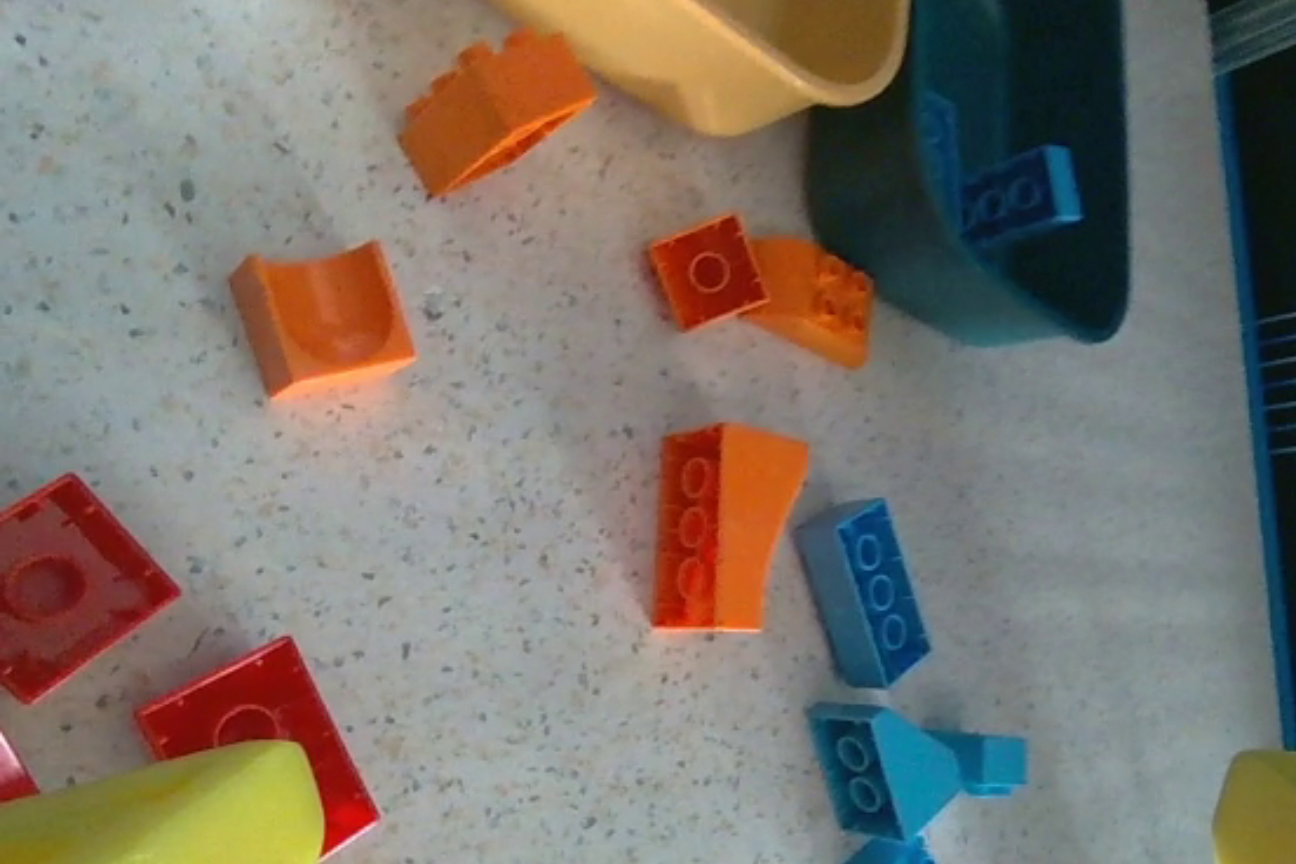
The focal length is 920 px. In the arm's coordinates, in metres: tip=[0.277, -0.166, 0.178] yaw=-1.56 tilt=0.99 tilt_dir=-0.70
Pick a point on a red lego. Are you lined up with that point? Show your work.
Red lego: pixel (81, 583)
Going straight down, the gripper lands at: (290, 717)
Gap right in the image ≈ -0.042 m
Gap up in the image ≈ 0.026 m
Image right, in the arm's axes = (cos(yaw), sin(yaw)) = (cos(-1.56), sin(-1.56)) = (0.011, -1.000)
Image up, in the arm's axes = (-sin(yaw), cos(yaw)) = (1.000, 0.011)
Move = gap right × image right + gap up × image up = -0.042 × (0.011, -1.000) + 0.026 × (1.000, 0.011) = (0.026, 0.042) m
Goal = tip + move = (0.277, -0.166) + (0.026, 0.042) = (0.303, -0.124) m
Distance to move = √(0.026² + 0.042²) = 0.049 m
Lined up (within 0.02 m)? 0.049 ≥ 0.02, so no
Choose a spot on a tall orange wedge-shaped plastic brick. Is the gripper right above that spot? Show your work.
Tall orange wedge-shaped plastic brick: pixel (733, 477)
Going straight down, the gripper lands at: (290, 717)
Gap right in the image ≈ 0.119 m
Gap up in the image ≈ 0.068 m
Image right, in the arm's axes = (cos(yaw), sin(yaw)) = (cos(-1.56), sin(-1.56)) = (0.011, -1.000)
Image up, in the arm's axes = (-sin(yaw), cos(yaw)) = (1.000, 0.011)
Move = gap right × image right + gap up × image up = 0.119 × (0.011, -1.000) + 0.068 × (1.000, 0.011) = (0.069, -0.118) m
Goal = tip + move = (0.277, -0.166) + (0.069, -0.118) = (0.346, -0.284) m
Distance to move = √(0.069² + (-0.118)²) = 0.137 m
Lined up (within 0.02 m)? 0.137 ≥ 0.02, so no
